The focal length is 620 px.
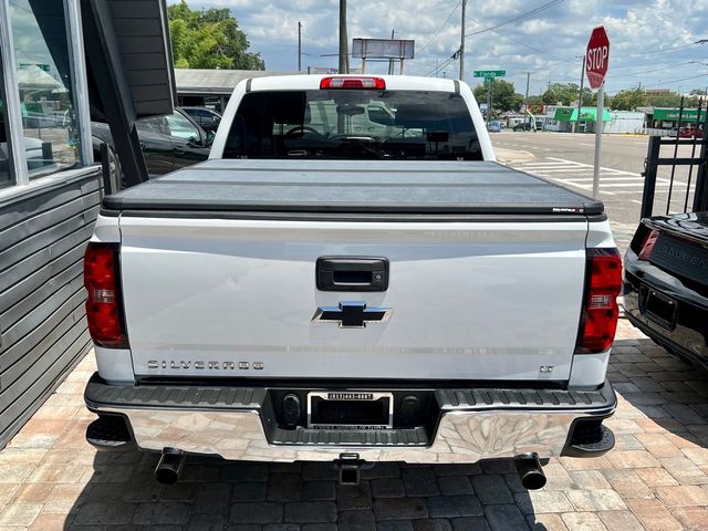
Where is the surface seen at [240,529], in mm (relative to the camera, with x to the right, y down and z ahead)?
(-531, 1235, 2910)

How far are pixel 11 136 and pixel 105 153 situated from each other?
3.69 ft

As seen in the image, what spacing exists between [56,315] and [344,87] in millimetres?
2572

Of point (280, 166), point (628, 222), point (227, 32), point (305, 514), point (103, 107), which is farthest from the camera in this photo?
point (227, 32)

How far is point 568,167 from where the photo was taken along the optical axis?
72.2 feet

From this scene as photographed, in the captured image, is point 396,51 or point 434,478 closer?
point 434,478

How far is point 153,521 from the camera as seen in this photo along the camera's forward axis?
9.68 ft

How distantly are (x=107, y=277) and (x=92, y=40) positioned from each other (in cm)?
500

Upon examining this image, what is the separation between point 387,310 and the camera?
91.4 inches

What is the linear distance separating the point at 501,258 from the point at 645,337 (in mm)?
3901

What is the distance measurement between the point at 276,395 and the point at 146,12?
18.3 ft

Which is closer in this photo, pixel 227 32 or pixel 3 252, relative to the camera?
pixel 3 252

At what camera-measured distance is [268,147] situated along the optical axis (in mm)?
4637

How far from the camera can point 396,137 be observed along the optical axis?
15.2ft

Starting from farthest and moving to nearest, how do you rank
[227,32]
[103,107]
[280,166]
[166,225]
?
[227,32], [103,107], [280,166], [166,225]

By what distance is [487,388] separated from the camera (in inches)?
96.6

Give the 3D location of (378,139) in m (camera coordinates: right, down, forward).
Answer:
(0.19, -0.94, 4.64)

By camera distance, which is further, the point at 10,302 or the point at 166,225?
the point at 10,302

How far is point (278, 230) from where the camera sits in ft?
7.41

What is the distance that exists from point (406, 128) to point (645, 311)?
2.13 meters

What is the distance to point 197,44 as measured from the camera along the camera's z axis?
54.9 m

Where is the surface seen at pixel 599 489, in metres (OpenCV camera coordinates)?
(1.28, 1.17, 3.25)

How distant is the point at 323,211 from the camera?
7.54 feet
